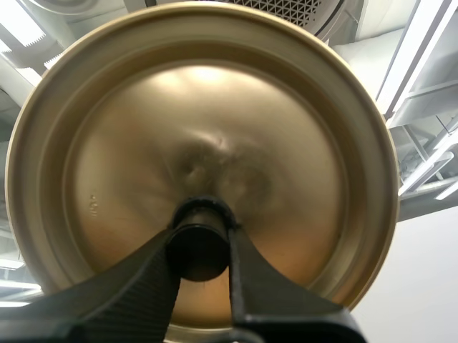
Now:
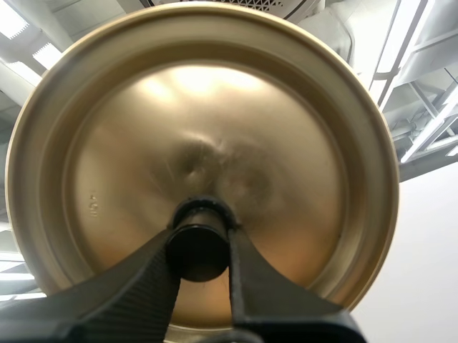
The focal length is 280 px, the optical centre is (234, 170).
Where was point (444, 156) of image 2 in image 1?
[432, 199]
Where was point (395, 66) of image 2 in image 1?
[390, 108]
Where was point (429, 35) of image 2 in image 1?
[422, 84]
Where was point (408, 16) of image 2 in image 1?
[405, 66]
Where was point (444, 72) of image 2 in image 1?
[435, 119]
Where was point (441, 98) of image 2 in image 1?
[432, 143]
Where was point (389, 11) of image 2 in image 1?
[387, 59]
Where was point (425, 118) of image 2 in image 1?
[416, 160]
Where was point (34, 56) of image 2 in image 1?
[45, 64]
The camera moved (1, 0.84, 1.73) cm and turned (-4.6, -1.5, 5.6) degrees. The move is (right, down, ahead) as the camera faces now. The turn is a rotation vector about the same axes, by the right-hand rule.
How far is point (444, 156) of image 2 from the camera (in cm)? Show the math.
Same point in image 1: (432, 199)
Lens distortion: small
Corrected for the turn = (432, 199) rotated by (4.6, 1.5, -5.6) degrees = (444, 157)
Shift in y = 157 - 156 = 1 px, too small to triangulate
Estimated depth ~ 350.6 cm
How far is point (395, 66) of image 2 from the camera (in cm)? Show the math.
Same point in image 1: (390, 108)
Lens distortion: small
Corrected for the turn = (390, 108) rotated by (4.6, 1.5, -5.6) degrees = (395, 67)
Shift in y = 67 - 66 = 1 px, too small to triangulate
Estimated depth ~ 171.8 cm
